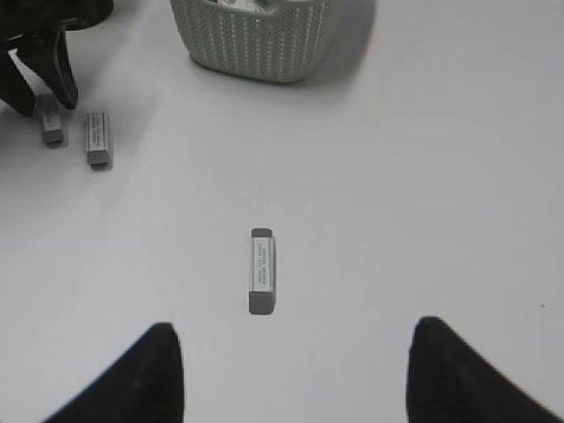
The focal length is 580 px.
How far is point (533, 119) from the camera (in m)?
0.518
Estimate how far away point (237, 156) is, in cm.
46.7
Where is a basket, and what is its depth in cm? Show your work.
Pixel: (275, 45)
Endpoints: (179, 31), (334, 31)
Size in the image = 334 - 179 = 155 px
True size ≈ 13.4 cm
Depth = focal length · true size / size in the image = 580 · 13.4 / 155 = 50.1 cm
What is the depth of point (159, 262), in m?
0.401
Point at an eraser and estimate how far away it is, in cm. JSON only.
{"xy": [262, 293], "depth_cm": 38.1}
